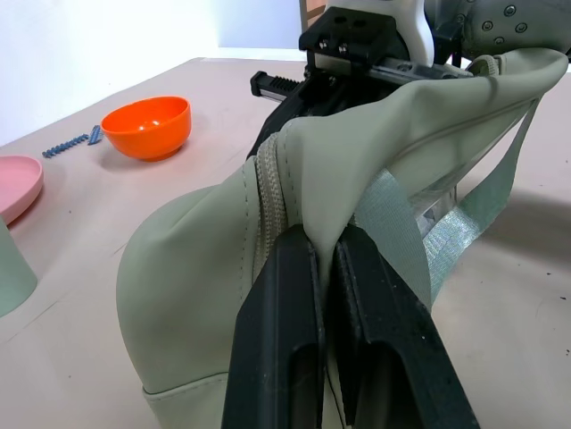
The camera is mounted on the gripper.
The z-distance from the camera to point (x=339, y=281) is 7 cm.
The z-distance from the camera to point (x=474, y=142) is 14 cm.
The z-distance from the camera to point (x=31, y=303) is 27 cm.
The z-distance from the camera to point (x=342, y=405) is 8 cm.
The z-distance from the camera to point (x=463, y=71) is 16 cm.
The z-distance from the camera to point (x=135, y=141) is 39 cm.
